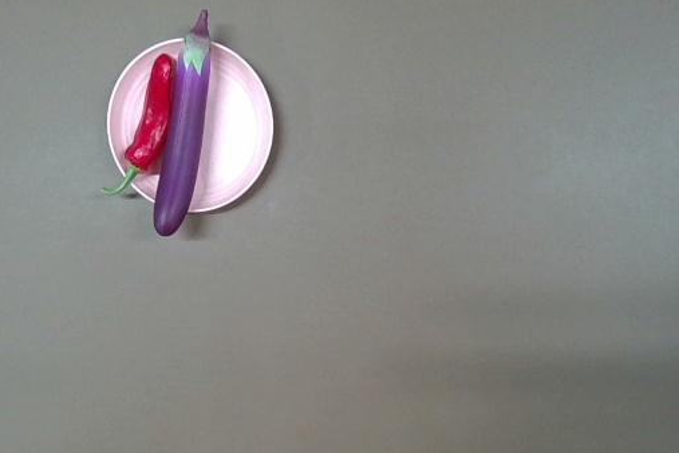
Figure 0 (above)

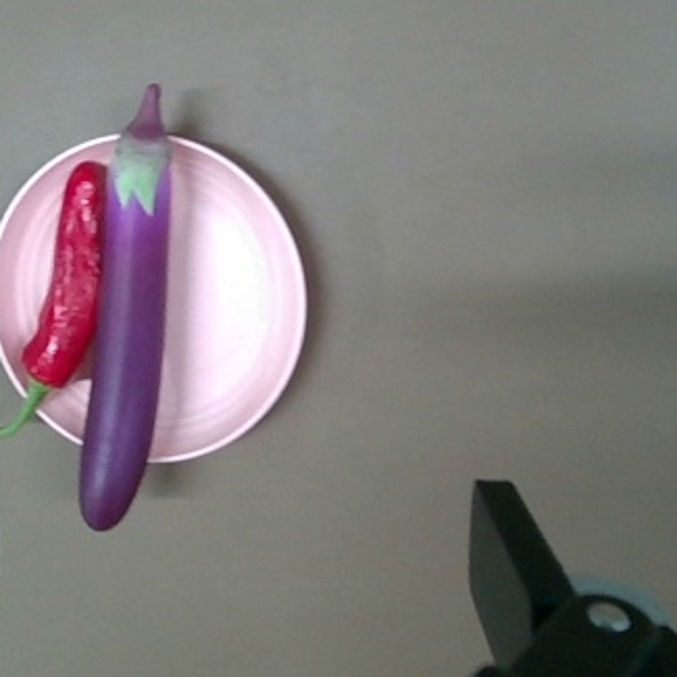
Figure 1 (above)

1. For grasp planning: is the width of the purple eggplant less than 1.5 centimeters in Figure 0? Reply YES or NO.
NO.
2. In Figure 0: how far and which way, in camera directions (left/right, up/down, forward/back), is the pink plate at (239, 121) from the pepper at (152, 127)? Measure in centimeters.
9.5 centimeters to the right / 1.8 centimeters up / 3.2 centimeters forward.
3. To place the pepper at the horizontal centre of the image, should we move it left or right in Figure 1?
Right.
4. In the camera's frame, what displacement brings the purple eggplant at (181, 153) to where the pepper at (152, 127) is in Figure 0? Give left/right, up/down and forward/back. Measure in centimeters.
3.7 centimeters to the left / 3.2 centimeters up / 1.0 centimeters forward.
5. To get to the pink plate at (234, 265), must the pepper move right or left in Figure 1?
Right.
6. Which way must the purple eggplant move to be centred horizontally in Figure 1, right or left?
Right.
